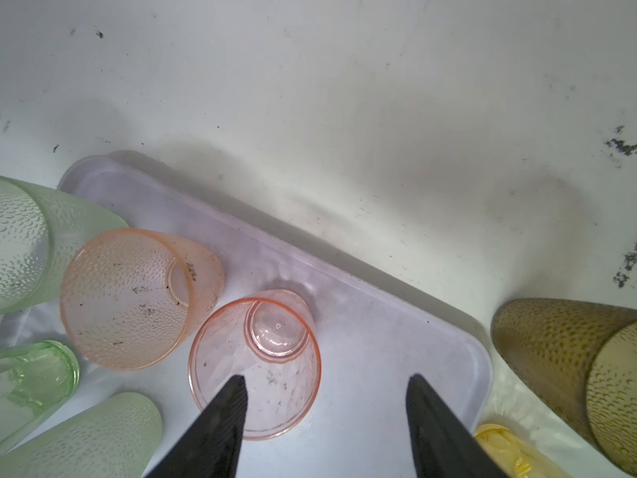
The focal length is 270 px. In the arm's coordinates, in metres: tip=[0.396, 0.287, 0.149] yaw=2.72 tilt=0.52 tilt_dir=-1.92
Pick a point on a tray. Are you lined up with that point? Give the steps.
Tray: pixel (382, 341)
Going straight down, the gripper lands at: (330, 307)
Offset right in the picture: about 0.043 m
Offset up in the picture: about -0.027 m
Picture right, in the arm's axes = (cos(yaw), sin(yaw)) = (cos(2.72), sin(2.72)) = (-0.912, 0.409)
Picture up, in the arm's axes = (-sin(yaw), cos(yaw)) = (-0.409, -0.912)
Move = offset right * picture right + offset up * picture up = 0.043 * (-0.912, 0.409) + (-0.027) * (-0.409, -0.912) = (-0.028, 0.042) m
Target = tip + move = (0.396, 0.287) + (-0.028, 0.042) = (0.368, 0.329) m
Distance to move = sqrt((-0.028)^2 + 0.042^2) = 0.050 m
Lined up (within 0.02 m)? 0.050 >= 0.02, so no
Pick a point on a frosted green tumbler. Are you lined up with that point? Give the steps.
Frosted green tumbler: pixel (19, 226)
Going straight down, the gripper lands at: (330, 307)
Offset right in the picture: about -0.168 m
Offset up in the picture: about 0.057 m
Picture right, in the arm's axes = (cos(yaw), sin(yaw)) = (cos(2.72), sin(2.72)) = (-0.912, 0.409)
Picture up, in the arm's axes = (-sin(yaw), cos(yaw)) = (-0.409, -0.912)
Move = offset right * picture right + offset up * picture up = -0.168 * (-0.912, 0.409) + 0.057 * (-0.409, -0.912) = (0.130, -0.121) m
Target = tip + move = (0.396, 0.287) + (0.130, -0.121) = (0.526, 0.166) m
Distance to move = sqrt(0.130^2 + (-0.121)^2) = 0.178 m
Lined up (within 0.02 m)? 0.178 >= 0.02, so no
